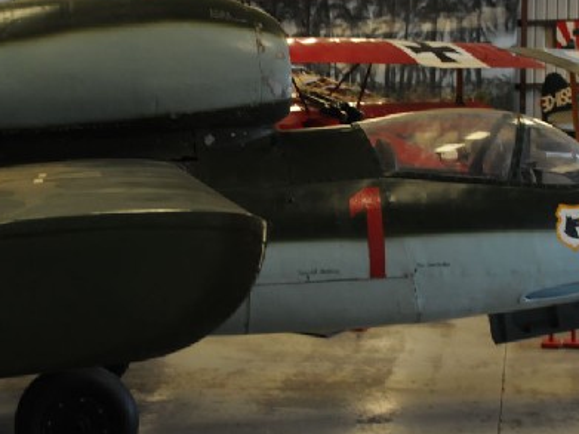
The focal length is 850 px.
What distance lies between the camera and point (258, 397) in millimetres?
5640

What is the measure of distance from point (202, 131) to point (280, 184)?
0.52 m

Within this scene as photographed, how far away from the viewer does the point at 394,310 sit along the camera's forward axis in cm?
475

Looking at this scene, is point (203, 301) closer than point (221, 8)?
Yes

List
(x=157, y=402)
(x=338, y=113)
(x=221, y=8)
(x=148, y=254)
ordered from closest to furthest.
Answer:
1. (x=148, y=254)
2. (x=221, y=8)
3. (x=157, y=402)
4. (x=338, y=113)

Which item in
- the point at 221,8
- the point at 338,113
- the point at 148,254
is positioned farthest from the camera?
the point at 338,113

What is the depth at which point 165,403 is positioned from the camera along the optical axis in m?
5.54

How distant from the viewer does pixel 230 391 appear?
5764 millimetres

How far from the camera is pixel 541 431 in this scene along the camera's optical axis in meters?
5.06

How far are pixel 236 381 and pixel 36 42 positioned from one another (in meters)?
2.93

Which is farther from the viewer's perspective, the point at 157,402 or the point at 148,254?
the point at 157,402

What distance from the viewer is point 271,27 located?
4415 millimetres

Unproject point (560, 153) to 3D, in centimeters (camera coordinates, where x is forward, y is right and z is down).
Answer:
(516, 161, -38)

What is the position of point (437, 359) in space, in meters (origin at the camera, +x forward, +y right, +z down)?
(6.65, 1.14, 1.10)

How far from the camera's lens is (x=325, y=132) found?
498cm

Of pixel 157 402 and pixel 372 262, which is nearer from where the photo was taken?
pixel 372 262

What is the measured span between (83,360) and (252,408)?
2835 millimetres

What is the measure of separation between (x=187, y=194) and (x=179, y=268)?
1.43 ft

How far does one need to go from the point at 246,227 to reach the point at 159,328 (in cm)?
43

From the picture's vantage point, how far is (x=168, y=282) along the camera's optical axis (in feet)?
8.73

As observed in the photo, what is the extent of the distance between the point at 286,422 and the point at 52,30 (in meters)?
2.67

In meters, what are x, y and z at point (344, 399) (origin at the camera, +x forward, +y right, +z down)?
(5.64, 0.36, 1.20)

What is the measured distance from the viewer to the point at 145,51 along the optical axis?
410 cm
